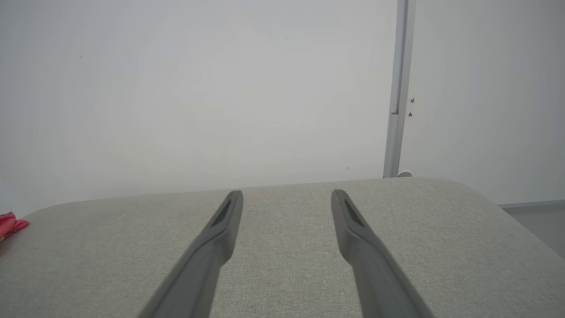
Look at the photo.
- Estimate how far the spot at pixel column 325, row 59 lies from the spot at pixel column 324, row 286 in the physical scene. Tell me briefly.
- Around 0.484m, point to point.
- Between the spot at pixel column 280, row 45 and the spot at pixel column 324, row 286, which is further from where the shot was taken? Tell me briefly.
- Looks like the spot at pixel column 280, row 45.
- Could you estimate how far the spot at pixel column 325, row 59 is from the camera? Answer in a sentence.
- I'd say 0.536m.
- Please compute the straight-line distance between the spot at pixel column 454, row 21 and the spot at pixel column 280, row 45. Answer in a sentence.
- The distance is about 0.456m.
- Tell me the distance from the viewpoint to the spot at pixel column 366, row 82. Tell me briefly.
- About 0.555m from the camera.
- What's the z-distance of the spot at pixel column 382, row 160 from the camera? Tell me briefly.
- 0.631m or so.
